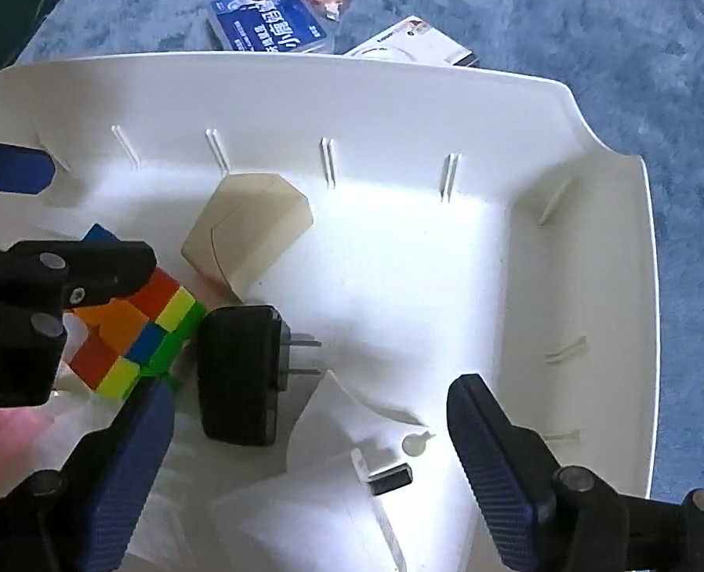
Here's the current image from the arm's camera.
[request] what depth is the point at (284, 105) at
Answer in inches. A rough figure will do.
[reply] 8
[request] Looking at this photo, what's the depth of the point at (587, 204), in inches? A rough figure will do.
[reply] 7
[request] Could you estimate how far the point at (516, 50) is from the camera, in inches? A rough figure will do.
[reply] 11
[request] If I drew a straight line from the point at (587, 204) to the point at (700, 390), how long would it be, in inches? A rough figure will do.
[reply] 5
